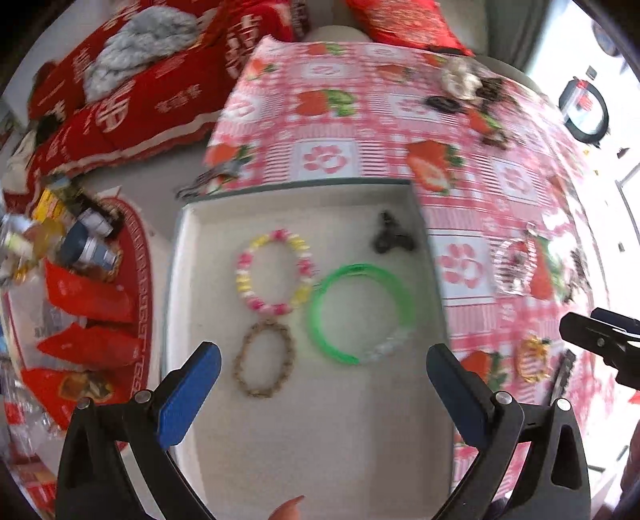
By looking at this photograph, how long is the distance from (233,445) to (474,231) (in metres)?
0.294

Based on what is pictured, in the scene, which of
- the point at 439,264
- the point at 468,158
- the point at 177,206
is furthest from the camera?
the point at 177,206

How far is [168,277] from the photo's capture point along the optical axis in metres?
0.173

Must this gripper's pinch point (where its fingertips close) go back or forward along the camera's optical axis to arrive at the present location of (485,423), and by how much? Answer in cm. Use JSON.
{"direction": "back", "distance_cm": 7.6}

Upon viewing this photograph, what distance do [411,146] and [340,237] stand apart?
15.5 centimetres

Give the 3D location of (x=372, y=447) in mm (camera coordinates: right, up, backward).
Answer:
(38, -133, -152)

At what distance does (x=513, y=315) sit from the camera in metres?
0.184

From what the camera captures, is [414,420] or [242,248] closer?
[414,420]

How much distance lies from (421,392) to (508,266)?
155 mm

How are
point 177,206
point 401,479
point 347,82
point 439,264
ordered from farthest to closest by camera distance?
point 177,206, point 347,82, point 439,264, point 401,479

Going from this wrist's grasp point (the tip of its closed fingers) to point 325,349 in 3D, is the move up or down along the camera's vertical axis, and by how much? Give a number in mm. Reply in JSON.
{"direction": "down", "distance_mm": 21}

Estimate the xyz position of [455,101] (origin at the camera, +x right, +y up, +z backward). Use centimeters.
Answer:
(20.8, 26.9, -27.6)

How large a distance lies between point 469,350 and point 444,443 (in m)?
0.082

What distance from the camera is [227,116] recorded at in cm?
26.8

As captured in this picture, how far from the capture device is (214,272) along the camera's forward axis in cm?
20.3

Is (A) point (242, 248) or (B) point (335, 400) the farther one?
(A) point (242, 248)

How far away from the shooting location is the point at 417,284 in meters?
0.190

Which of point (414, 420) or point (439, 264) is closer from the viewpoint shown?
point (414, 420)

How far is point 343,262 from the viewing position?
20.0 centimetres

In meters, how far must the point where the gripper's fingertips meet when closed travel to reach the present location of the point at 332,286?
0.068

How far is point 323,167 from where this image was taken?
9.49 inches

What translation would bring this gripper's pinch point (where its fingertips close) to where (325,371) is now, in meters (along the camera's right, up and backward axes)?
(0.002, -0.038, -0.043)

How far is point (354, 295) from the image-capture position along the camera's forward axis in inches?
7.52

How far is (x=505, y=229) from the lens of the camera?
0.213 meters

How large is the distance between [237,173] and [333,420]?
255mm

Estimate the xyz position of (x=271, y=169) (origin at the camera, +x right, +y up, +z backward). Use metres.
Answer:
(-0.055, 0.112, -0.245)

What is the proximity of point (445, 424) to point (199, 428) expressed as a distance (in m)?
0.196
